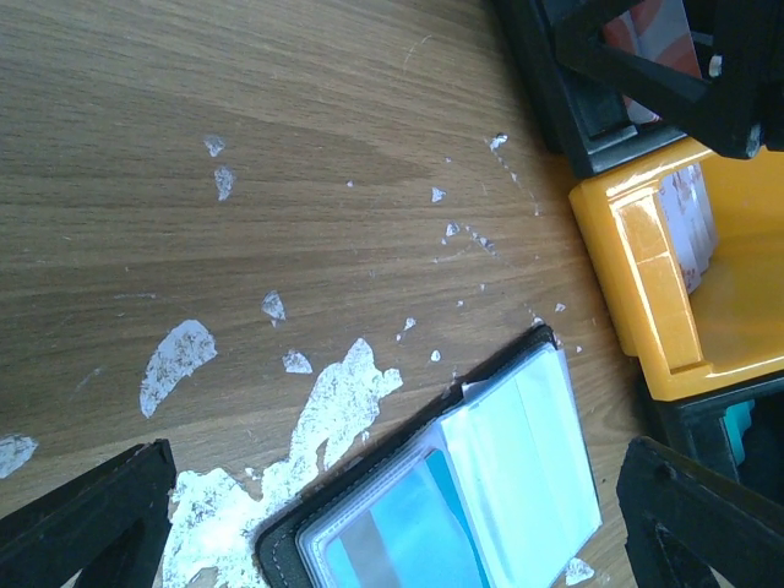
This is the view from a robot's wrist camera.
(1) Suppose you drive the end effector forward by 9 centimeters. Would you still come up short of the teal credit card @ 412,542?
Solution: no
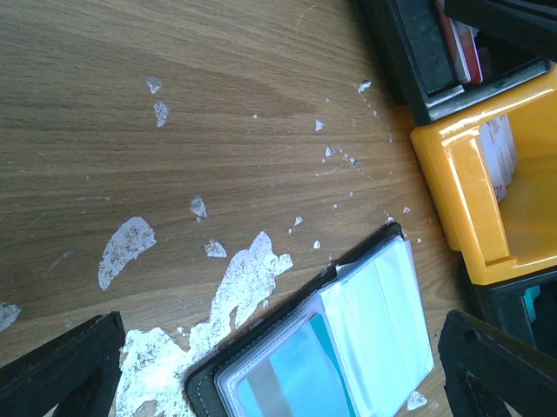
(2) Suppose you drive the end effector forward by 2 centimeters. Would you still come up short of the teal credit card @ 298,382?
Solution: yes
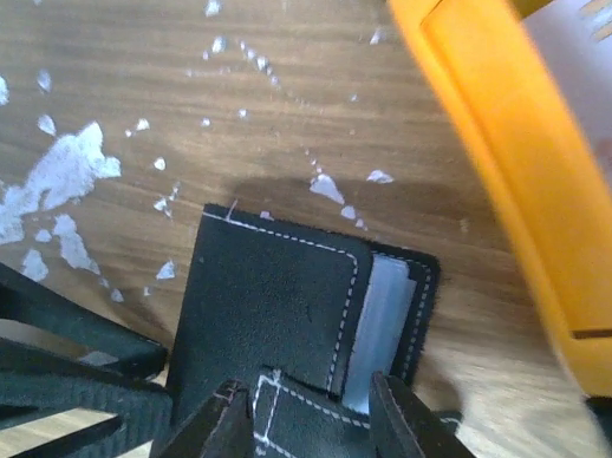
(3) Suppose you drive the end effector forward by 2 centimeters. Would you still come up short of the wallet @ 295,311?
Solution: yes
